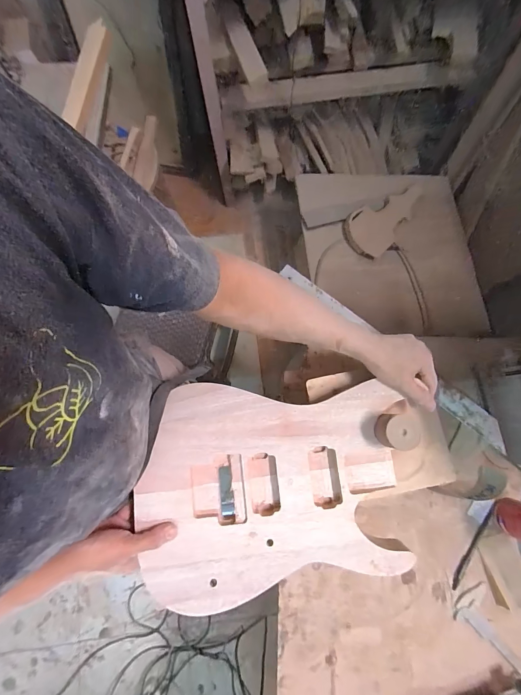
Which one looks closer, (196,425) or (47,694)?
(196,425)

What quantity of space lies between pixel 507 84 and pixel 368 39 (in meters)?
0.464

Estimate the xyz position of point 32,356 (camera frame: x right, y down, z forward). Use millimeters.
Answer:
(-134, 5, 186)

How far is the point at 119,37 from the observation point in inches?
43.03

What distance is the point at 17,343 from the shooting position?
17.3 centimetres

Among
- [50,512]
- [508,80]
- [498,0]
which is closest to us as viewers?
[50,512]

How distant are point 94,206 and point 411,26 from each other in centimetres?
131.8

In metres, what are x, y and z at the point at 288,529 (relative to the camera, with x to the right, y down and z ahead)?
(0.039, 0.252, 0.437)

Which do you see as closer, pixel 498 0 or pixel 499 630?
pixel 499 630

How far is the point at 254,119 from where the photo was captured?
3.588 ft

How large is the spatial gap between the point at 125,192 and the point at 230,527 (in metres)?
0.422

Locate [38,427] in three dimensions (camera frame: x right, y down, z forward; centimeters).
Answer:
(-15.0, 5.4, 21.2)

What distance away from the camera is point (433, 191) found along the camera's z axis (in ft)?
3.852

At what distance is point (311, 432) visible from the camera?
18.16 inches

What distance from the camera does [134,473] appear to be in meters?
0.408

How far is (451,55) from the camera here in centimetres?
103.7

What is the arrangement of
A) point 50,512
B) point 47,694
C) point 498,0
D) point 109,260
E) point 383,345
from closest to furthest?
point 109,260
point 50,512
point 383,345
point 498,0
point 47,694

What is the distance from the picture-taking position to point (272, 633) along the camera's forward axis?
116.2 cm

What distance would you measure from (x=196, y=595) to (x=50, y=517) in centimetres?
26.0

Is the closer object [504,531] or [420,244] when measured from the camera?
[504,531]

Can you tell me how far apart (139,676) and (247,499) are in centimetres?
129.0

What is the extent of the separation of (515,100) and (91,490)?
59.23 inches

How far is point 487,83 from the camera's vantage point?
1.083m
